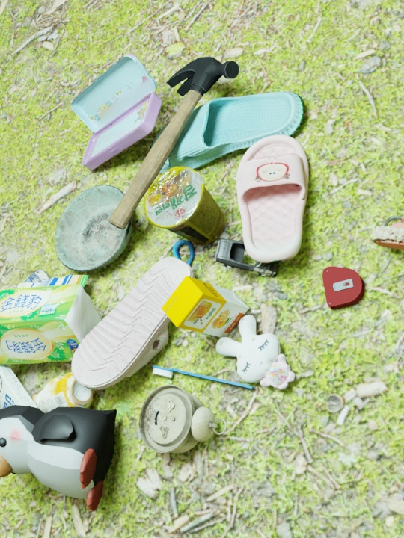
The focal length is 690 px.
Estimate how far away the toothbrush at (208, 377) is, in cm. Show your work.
Opposite edges: (152, 369), (253, 385)
Physical span parallel to the image plane ≈ 14.6 cm
Apparent span = √((253 − 152)² + (385 − 369)²) = 102 px
Distance from the camera = focal length × physical span ÷ apparent span = 690 × 14.6 ÷ 102 = 98.8 cm
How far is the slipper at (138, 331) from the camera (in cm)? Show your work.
Opposite edges: (190, 267), (81, 384)
Physical span parallel to the image plane ≈ 24.2 cm
Apparent span = √((190 − 81)² + (384 − 267)²) = 160 px
Distance from the camera = focal length × physical span ÷ apparent span = 690 × 24.2 ÷ 160 = 104.4 cm
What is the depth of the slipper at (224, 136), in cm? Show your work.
Opposite edges: (164, 165), (303, 115)
Physical span parallel to the image plane ≈ 23.6 cm
Apparent span = √((303 − 164)² + (165 − 115)²) = 148 px
Distance from the camera = focal length × physical span ÷ apparent span = 690 × 23.6 ÷ 148 = 110.0 cm
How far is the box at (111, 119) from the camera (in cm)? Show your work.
Opposite edges: (82, 161), (161, 103)
Physical span parallel to the image plane ≈ 16.7 cm
Apparent span = √((161 − 82)² + (161 − 103)²) = 98 px
Distance from the camera = focal length × physical span ÷ apparent span = 690 × 16.7 ÷ 98 = 117.6 cm
